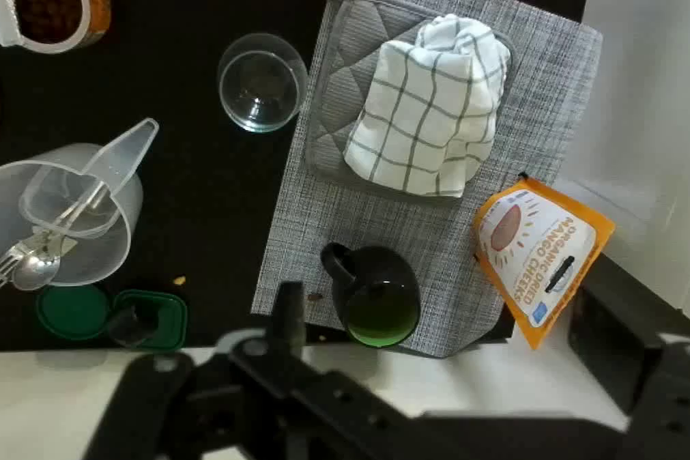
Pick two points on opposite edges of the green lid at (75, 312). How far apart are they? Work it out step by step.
Physical size ≈ 8.6 cm
Endpoints: (38, 314), (108, 311)
Size in pixels = √((108 − 38)² + (314 − 311)²) = 70 px
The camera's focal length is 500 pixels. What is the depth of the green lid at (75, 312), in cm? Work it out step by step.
Distance from the camera = focal length × physical size / size in pixels = 500 × 8.6 / 70 = 61.4 cm
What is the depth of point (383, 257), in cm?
58.6
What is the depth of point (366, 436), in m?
0.081
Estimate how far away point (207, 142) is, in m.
0.561
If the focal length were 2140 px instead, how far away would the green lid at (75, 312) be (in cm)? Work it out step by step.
Distance from the camera = focal length × physical size / size in pixels = 2140 × 8.6 / 70 = 262.9 cm
